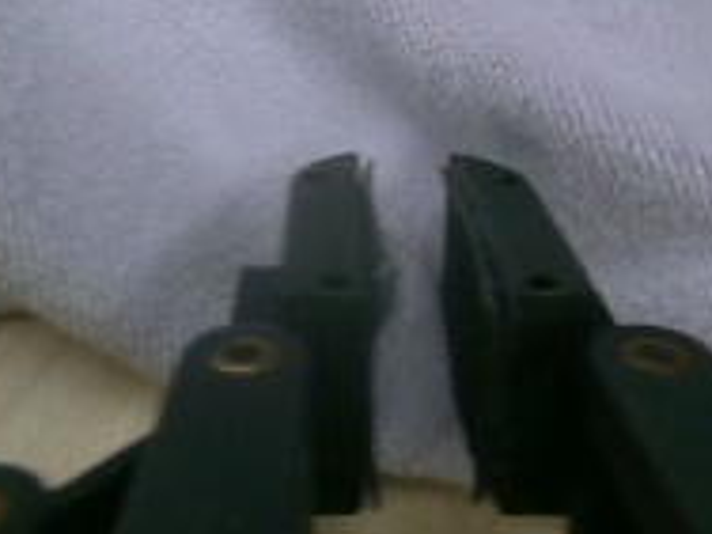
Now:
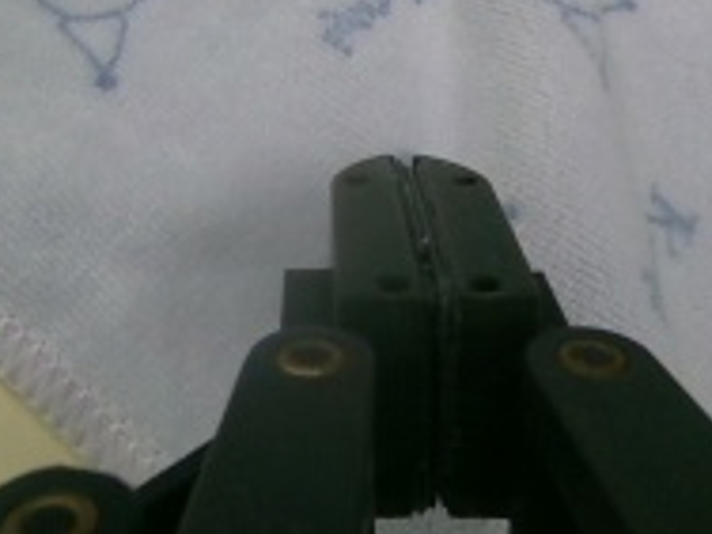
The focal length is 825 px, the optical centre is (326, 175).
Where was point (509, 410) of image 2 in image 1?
on the gripper
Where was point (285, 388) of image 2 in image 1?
on the gripper
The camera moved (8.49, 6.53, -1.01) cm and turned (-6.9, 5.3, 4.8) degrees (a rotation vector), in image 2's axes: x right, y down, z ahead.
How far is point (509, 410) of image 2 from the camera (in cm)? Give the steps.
In image 1: it moves with the camera, so can't triangulate
Estimated depth ~ 8.0 cm
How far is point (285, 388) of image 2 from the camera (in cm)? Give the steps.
In image 1: it moves with the camera, so can't triangulate
Estimated depth ~ 6.8 cm
